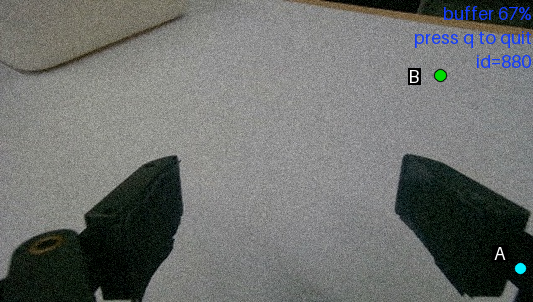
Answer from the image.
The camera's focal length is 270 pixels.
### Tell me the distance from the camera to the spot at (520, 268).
Roughly 6.2 centimeters

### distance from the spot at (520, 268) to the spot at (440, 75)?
Roughly 25.2 centimeters

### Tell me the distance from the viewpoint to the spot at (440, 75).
Roughly 26.4 centimeters

